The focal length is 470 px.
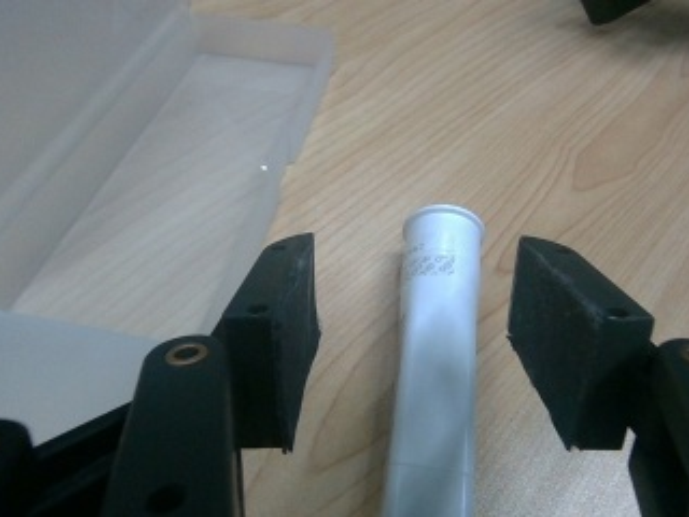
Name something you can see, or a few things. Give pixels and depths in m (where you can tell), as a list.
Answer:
- pale wood-grain tabletop (616, 141): 0.207 m
- clear plastic box (121, 162)
- white plastic tube (436, 356): 0.120 m

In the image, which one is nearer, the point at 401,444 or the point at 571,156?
the point at 401,444

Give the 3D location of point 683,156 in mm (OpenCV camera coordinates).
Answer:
(154, -46, 202)

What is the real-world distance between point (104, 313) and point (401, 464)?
0.103m

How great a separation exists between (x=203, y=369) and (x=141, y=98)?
6.84 inches

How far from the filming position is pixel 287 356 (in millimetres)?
80

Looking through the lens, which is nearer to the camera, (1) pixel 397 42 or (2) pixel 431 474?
(2) pixel 431 474

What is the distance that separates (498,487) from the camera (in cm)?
12.0

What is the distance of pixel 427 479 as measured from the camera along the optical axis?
4.13 inches

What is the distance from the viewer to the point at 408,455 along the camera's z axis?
0.108m

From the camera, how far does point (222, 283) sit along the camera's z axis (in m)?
0.158

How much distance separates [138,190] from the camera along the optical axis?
183 millimetres

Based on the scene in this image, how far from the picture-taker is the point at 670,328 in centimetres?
14.9

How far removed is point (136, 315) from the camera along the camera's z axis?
0.150 metres

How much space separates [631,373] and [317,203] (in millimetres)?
129

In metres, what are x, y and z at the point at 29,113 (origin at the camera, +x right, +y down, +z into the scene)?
(-0.094, -0.043, 0.145)

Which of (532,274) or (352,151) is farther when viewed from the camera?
(352,151)
